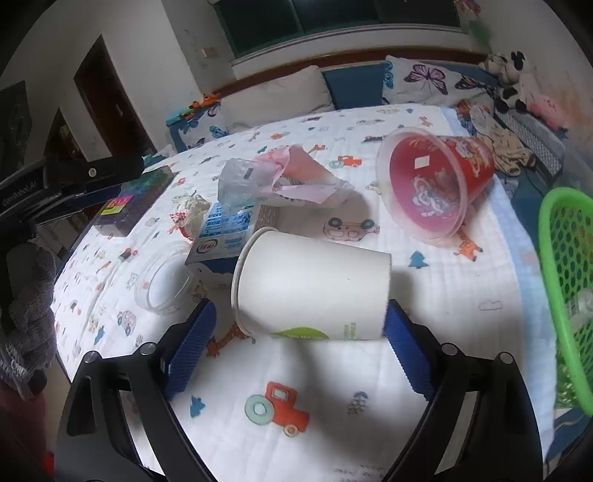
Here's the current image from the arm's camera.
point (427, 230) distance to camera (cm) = 17.8
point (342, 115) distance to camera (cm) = 44.3
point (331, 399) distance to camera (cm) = 11.5
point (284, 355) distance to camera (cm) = 14.5
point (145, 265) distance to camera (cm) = 27.6
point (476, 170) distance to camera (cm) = 13.3
